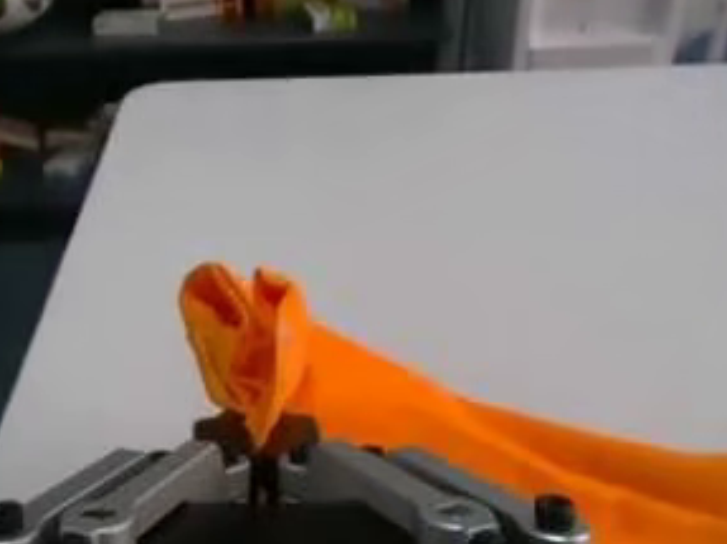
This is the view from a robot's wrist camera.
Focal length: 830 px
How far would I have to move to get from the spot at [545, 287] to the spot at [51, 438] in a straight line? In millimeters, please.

230 millimeters

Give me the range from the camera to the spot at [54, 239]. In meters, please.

1.868 meters

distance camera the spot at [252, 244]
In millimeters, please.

426 millimeters

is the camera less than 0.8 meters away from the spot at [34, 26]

No

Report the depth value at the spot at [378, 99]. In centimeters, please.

56.8 centimeters

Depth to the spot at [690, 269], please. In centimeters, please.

41.8 centimeters

